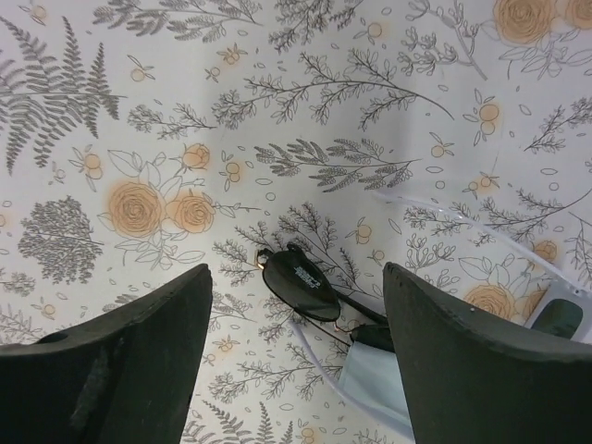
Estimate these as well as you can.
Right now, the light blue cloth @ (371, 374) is 14 centimetres from the gripper tips.
